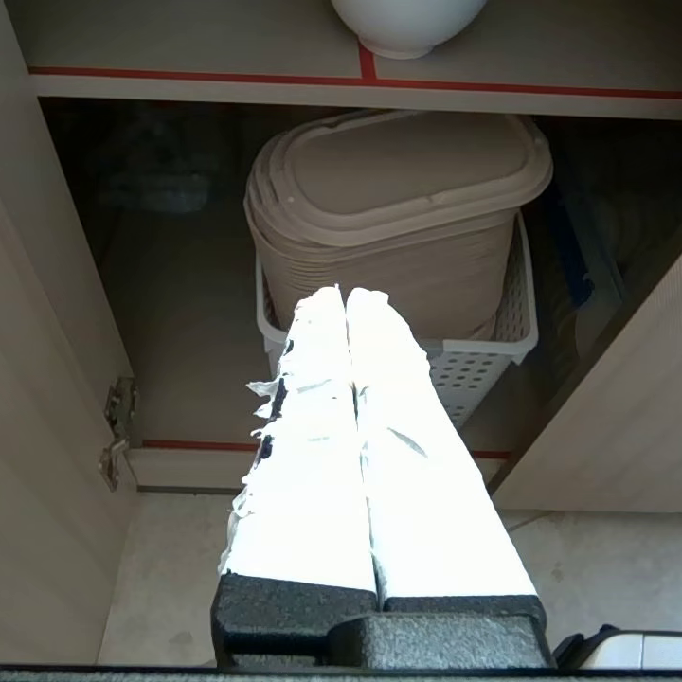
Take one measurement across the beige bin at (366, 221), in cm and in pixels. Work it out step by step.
Actual size ~ 22.7 cm
Edges: (248, 217), (513, 228)
Size in pixels = sqrt((513 - 248)**2 + (228 - 217)**2) = 265 px
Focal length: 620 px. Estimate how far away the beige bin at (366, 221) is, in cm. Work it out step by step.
Depth = focal length * actual size / size in pixels = 620 * 22.7 / 265 = 53.1 cm
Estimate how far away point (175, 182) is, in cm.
93.2
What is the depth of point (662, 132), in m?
0.689
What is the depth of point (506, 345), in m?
0.554
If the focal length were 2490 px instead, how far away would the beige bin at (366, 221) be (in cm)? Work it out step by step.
Depth = focal length * actual size / size in pixels = 2490 * 22.7 / 265 = 213.3 cm
